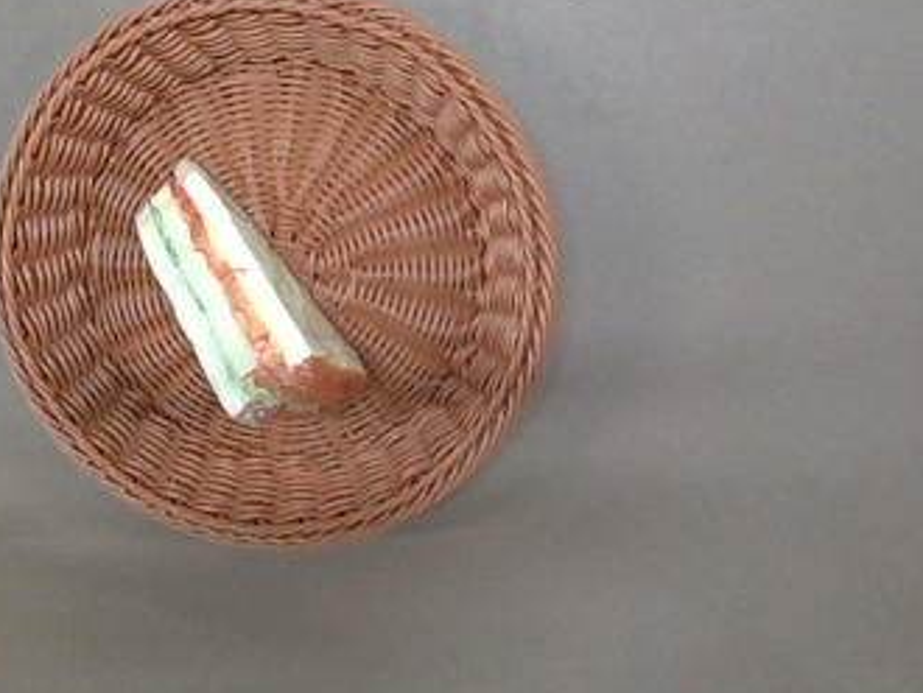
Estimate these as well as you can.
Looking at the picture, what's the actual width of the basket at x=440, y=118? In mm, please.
292

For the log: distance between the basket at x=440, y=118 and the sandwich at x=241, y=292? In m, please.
0.144

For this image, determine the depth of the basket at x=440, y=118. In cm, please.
56.6

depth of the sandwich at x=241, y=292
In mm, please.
515

